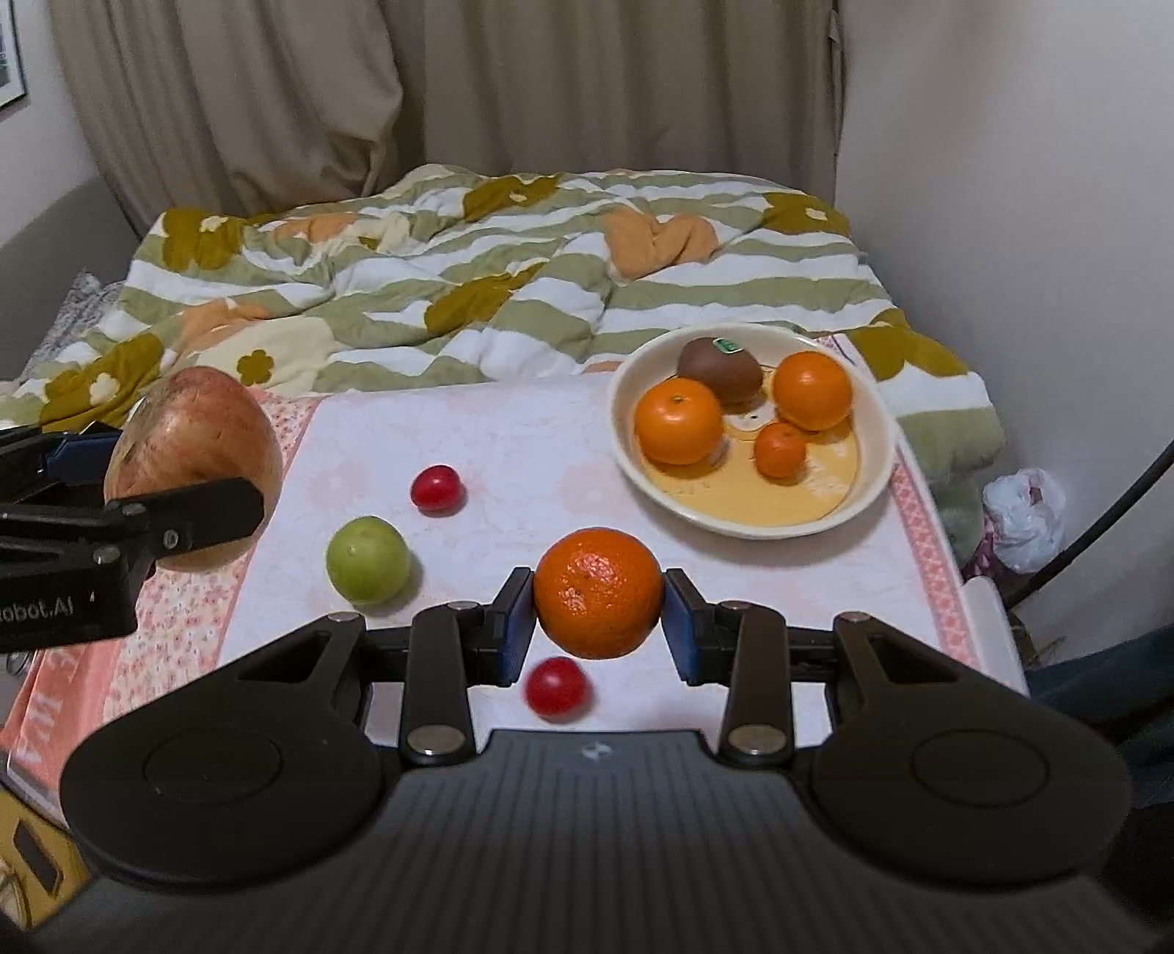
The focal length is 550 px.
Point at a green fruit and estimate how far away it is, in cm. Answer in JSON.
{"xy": [368, 558], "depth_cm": 28.6}
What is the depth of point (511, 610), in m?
0.113
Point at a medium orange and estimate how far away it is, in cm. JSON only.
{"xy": [679, 415], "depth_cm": 33.8}
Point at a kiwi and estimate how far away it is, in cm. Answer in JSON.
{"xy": [723, 365], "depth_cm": 37.6}
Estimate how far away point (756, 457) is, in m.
0.348
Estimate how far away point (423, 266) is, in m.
0.963
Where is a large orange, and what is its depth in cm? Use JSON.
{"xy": [596, 584], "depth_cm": 12.6}
